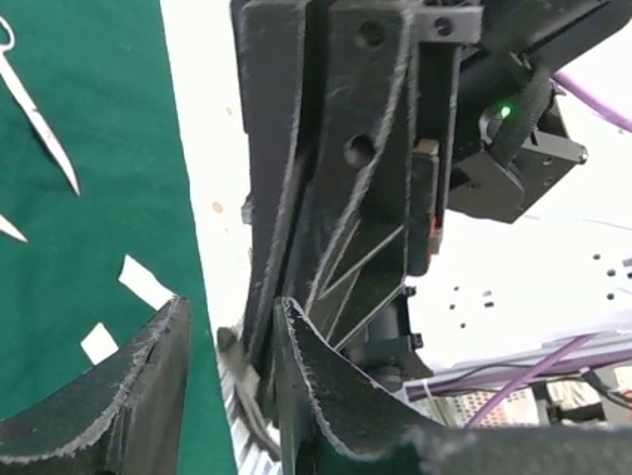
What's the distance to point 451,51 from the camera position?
The z-distance from the camera to point 451,51 is 18.3 centimeters.
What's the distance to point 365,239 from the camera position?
The z-distance from the camera to point 365,239 is 19.6 centimeters.
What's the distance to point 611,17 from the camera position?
The z-distance from the camera to point 611,17 is 23.5 centimeters.
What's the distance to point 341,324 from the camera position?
The z-distance from the camera to point 341,324 is 19.6 centimeters.
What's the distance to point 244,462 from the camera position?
The z-distance from the camera to point 244,462 is 48.3 centimeters.
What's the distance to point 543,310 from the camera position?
The z-distance from the camera to point 543,310 is 47.2 centimeters.
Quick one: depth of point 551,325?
Point 551,325 lies at roughly 47.0 centimeters from the camera.
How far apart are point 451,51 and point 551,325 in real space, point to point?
In the real scene, point 451,51 and point 551,325 are separated by 34.3 centimeters, point to point.
